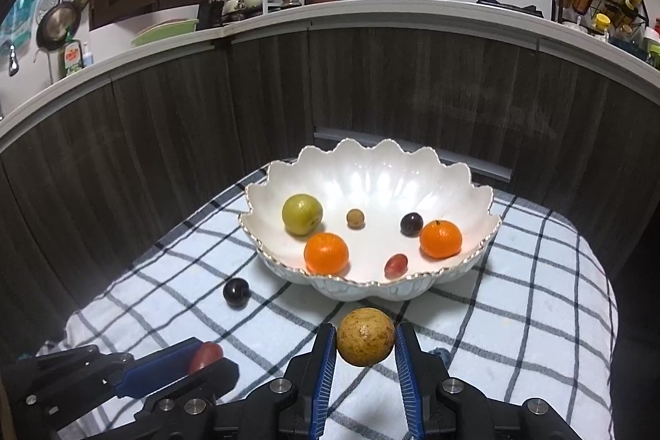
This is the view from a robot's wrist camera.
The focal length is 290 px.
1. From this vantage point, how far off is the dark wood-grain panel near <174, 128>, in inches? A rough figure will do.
28
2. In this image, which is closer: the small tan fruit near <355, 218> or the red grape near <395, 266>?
red grape
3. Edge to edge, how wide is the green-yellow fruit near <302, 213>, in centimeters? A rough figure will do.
5
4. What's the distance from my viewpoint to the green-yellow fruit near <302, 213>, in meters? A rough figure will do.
0.31
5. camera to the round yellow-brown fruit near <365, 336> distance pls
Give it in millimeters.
114
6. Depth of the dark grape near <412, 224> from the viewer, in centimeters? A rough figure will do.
33
